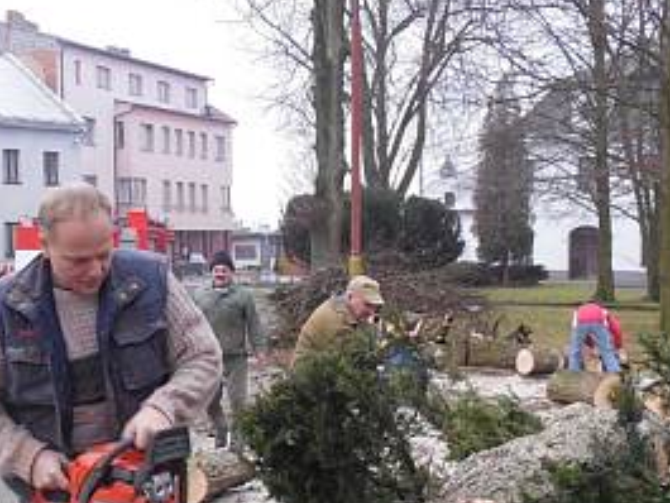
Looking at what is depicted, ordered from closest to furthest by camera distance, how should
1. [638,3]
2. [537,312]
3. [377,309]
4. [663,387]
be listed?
1. [663,387]
2. [377,309]
3. [638,3]
4. [537,312]

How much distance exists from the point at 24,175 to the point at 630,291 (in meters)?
26.7

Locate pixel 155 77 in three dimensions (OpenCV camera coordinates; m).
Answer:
(-10.64, -10.31, 64.12)

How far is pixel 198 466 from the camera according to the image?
6.73 m

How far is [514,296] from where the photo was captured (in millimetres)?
30575

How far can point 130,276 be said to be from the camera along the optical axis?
3087 mm

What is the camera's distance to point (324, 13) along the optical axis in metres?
21.1

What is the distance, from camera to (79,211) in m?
2.93

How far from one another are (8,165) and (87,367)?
46.6m

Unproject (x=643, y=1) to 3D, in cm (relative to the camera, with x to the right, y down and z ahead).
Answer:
(476, -385, 1682)

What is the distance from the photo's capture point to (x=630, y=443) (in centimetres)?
362

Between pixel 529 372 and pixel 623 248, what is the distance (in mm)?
50828

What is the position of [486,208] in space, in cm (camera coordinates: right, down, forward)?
(566, -159, 4034)

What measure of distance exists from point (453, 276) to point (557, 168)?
53.6 ft

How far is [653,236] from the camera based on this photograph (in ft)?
95.0

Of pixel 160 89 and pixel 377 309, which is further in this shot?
pixel 160 89

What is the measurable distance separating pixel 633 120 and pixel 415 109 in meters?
9.53

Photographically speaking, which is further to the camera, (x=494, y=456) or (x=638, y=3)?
(x=638, y=3)

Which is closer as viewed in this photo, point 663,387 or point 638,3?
point 663,387

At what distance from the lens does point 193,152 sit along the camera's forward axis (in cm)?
6601

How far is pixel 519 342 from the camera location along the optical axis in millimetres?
14521

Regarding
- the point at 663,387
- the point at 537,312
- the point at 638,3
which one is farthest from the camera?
the point at 537,312

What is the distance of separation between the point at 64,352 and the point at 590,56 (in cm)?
1899
